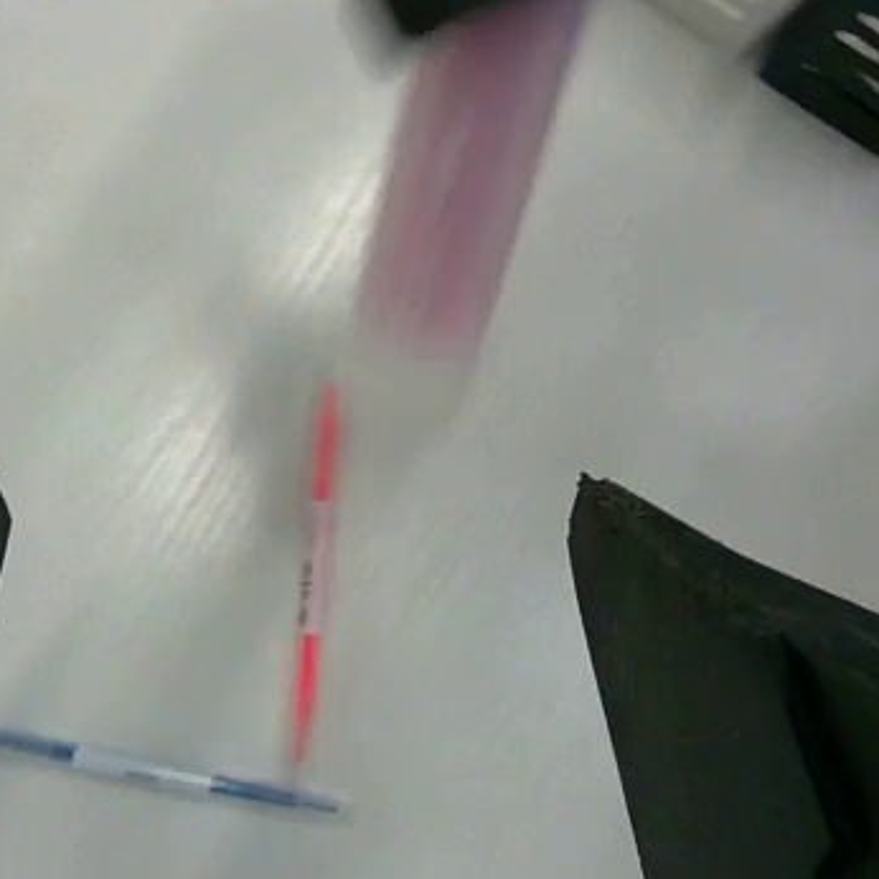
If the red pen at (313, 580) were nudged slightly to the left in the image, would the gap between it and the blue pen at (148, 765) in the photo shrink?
yes
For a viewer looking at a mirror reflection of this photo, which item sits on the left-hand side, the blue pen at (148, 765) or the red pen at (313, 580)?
the red pen
